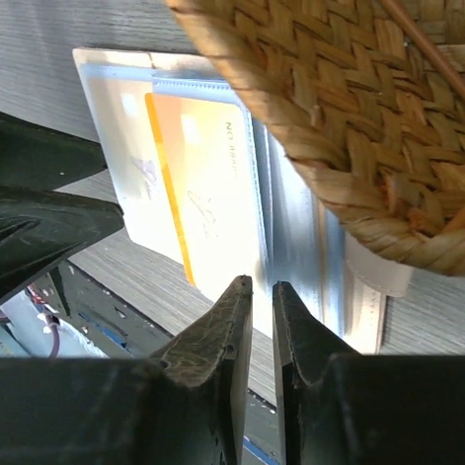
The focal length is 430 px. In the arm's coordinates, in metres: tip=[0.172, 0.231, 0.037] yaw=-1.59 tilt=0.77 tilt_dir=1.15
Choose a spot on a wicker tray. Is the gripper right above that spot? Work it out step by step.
Wicker tray: at (394, 150)
Spot straight below the gripper: (305, 254)
Error right in the picture ≈ 0.048 m
Error up in the picture ≈ 0.070 m
Picture right, in the arm's axes = (cos(yaw), sin(yaw)) = (cos(-1.59), sin(-1.59)) = (-0.019, -1.000)
Picture up, in the arm's axes = (-sin(yaw), cos(yaw)) = (1.000, -0.019)
Move = error right × picture right + error up × picture up = 0.048 × (-0.019, -1.000) + 0.070 × (1.000, -0.019) = (0.069, -0.049) m
Goal = tip + move = (0.172, 0.231) + (0.069, -0.049) = (0.241, 0.182) m
Distance to move = √(0.069² + (-0.049)²) = 0.085 m
Lined up (within 0.02 m)? 0.085 ≥ 0.02, so no
